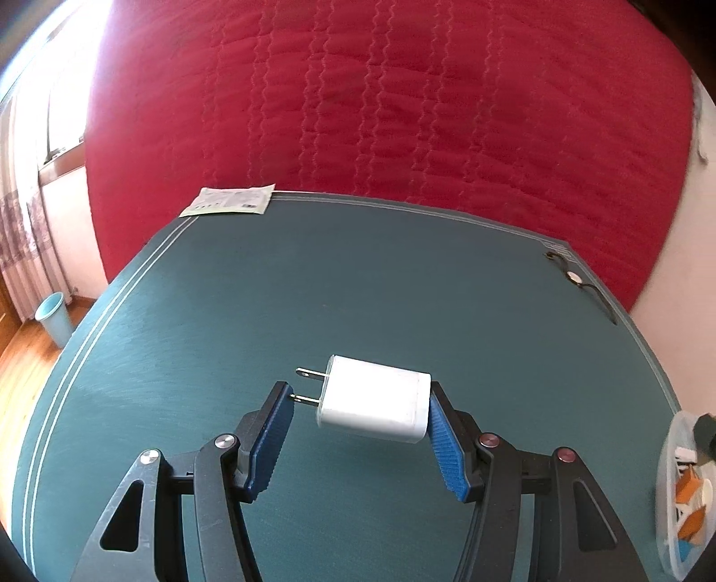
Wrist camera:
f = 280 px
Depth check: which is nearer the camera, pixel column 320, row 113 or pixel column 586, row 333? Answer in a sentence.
From the camera's viewpoint, the closer of pixel column 320, row 113 and pixel column 586, row 333 is pixel column 586, row 333.

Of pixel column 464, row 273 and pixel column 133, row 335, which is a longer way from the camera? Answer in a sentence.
Comparing pixel column 464, row 273 with pixel column 133, row 335, the object at greater depth is pixel column 464, row 273.

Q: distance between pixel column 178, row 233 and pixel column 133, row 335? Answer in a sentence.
The direct distance between pixel column 178, row 233 and pixel column 133, row 335 works out to 192 millimeters.

